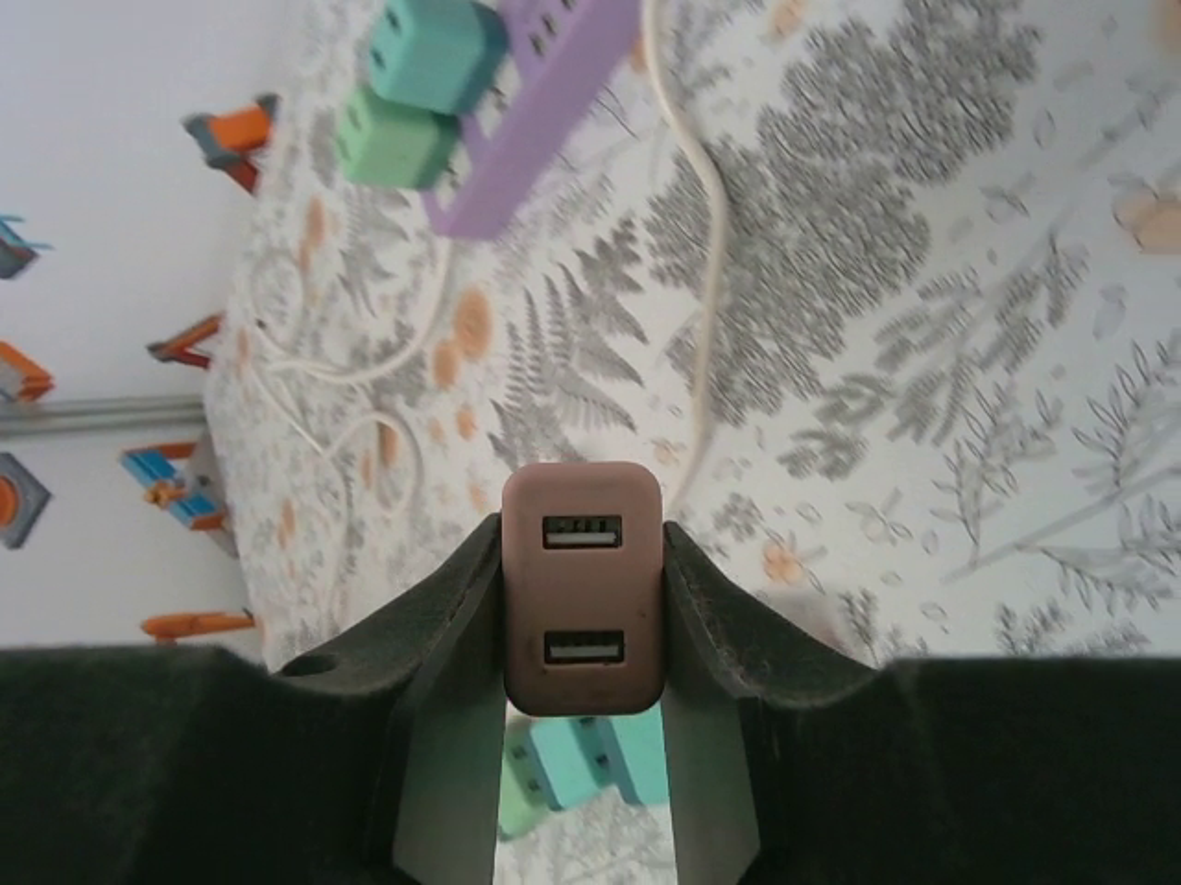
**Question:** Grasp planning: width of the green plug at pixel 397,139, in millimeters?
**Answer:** approx. 50 mm

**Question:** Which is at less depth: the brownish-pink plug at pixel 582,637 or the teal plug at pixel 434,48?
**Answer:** the brownish-pink plug

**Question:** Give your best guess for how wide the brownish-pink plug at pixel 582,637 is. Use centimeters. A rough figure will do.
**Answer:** approx. 2 cm

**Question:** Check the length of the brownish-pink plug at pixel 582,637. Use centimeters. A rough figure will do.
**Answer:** approx. 4 cm

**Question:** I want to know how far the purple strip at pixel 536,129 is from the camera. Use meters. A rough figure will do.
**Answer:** approx. 0.31 m

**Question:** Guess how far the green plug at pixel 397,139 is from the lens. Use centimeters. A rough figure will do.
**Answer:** approx. 32 cm

